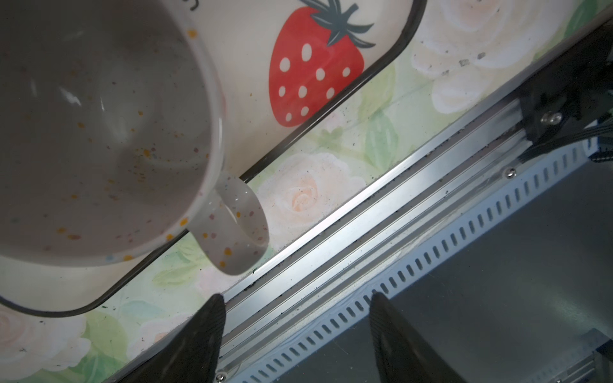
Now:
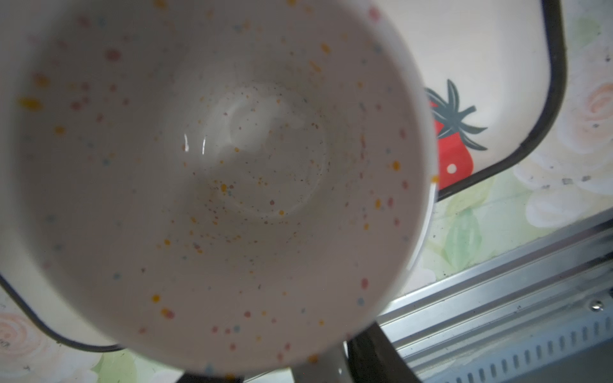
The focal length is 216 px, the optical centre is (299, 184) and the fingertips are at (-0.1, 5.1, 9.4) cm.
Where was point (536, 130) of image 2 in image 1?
[413, 12]
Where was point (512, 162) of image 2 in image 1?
[398, 52]
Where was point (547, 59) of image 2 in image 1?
out of view
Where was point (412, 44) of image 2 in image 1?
out of view
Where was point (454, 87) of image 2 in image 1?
out of view
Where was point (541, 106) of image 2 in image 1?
out of view
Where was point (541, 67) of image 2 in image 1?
out of view
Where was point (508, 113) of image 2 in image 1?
[388, 4]
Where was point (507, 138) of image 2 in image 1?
[392, 30]
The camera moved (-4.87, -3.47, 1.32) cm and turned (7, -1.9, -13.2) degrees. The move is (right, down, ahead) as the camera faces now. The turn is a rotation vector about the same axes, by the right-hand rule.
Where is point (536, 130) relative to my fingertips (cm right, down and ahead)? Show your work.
In image 1: (413, 12)
Lens distortion: small
With the camera's turn undone = (413, 12) rotated by (-7, 1.9, 13.2) degrees = (445, 77)
Parallax in x = 445 - 536 = -91 px
Pixels from centre = 445 - 299 = 146 px
Depth = (focal length * move right - pixels from centre * move ahead) / parallax = (216 * (-4.87) - 146 * 1.32) / (-91) = (-1051.92 - 192.72) / (-91) = -1244.64 / (-91) = 13.7 cm
Right of the camera ≈ 15.1 cm
Down from the camera ≈ -3.2 cm
From the fingertips = (right, down, depth) - fingertips = (15.1, -3.2, 13.7) - (-0.1, 5.1, 9.4) = (15.2, -8.3, 4.3) cm
Between the fingers? no
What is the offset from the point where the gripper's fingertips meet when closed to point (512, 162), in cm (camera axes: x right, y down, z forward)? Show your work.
In image 1: (398, 52)
Lens distortion: small
With the camera's turn undone = (398, 52) rotated by (-7, 1.9, 13.2) degrees = (424, 109)
Parallax in x = 424 - 512 = -88 px
Pixels from centre = 424 - 299 = 125 px
Depth = (focal length * move right - pixels from centre * move ahead) / parallax = (216 * (-4.87) - 125 * 1.32) / (-88) = (-1051.92 - 165) / (-88) = -1216.92 / (-88) = 13.8 cm
Right of the camera ≈ 13.8 cm
Down from the camera ≈ -1.3 cm
From the fingertips = (right, down, depth) - fingertips = (13.8, -1.3, 13.8) - (-0.1, 5.1, 9.4) = (13.9, -6.4, 4.4) cm
Between the fingers? no
